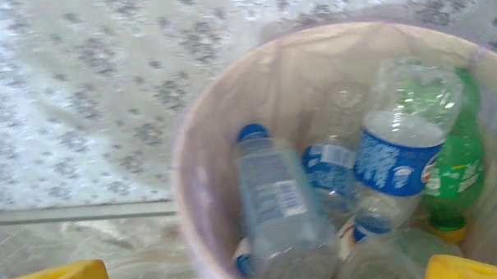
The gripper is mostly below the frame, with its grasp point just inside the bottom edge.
distance, fingertips to the blue cap located at (255, 130): 22.6 cm
the blue label located at (393, 168) ahead of fingertips along the approach axis: 13.1 cm
the blue-capped bottle located at (289, 227) observed depth: 21.4 cm
the bin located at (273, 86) fingertip range: 25.4 cm
hand lateral shift for the blue label located at (393, 168): right: 9.1 cm
the green bottle located at (455, 185) lateral side relative to the gripper: right
the blue-capped bottle located at (289, 227) lateral position vs fingertips: right: 1.6 cm
